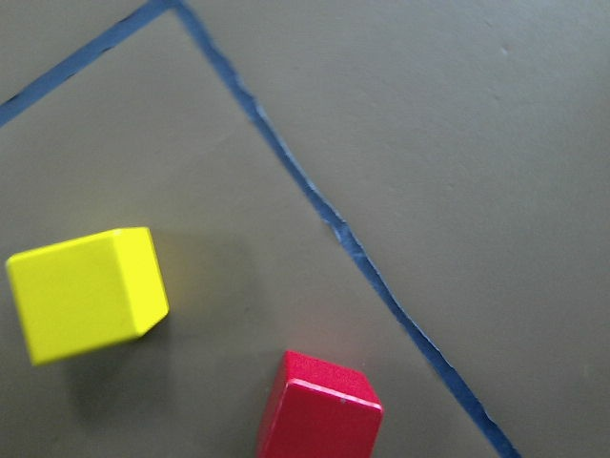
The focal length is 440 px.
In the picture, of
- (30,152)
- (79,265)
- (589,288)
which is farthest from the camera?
(589,288)

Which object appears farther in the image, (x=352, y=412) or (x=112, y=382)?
(x=112, y=382)

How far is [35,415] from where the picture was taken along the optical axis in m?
0.243

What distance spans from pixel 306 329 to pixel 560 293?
15.3 cm

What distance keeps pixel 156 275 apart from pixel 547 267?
0.226 m

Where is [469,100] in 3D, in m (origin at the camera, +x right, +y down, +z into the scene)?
(0.096, -0.077, 0.259)

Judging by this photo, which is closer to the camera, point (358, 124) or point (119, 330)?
point (119, 330)

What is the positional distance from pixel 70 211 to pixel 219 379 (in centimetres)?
12.5

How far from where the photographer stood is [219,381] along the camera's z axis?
0.250m

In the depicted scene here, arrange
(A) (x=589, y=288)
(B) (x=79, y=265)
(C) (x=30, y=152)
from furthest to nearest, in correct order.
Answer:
(A) (x=589, y=288), (C) (x=30, y=152), (B) (x=79, y=265)

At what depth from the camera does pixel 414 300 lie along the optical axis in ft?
0.845

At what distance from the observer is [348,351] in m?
0.255

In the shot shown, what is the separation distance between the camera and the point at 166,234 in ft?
0.811

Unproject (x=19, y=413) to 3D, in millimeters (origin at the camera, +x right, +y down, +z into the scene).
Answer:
(-158, 100, 243)

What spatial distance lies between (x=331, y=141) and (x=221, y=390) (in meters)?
0.154

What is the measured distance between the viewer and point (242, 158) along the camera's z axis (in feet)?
0.821

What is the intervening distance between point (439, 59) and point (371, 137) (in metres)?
0.061

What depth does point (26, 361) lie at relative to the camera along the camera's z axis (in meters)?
0.243

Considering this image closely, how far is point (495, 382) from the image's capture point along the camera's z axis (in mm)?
261

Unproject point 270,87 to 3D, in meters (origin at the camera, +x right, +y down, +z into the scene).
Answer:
(-0.020, -0.082, 0.251)

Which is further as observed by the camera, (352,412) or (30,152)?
(30,152)

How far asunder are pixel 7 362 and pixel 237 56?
0.212 metres

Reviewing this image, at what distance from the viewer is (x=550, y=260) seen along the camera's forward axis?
10.36 inches
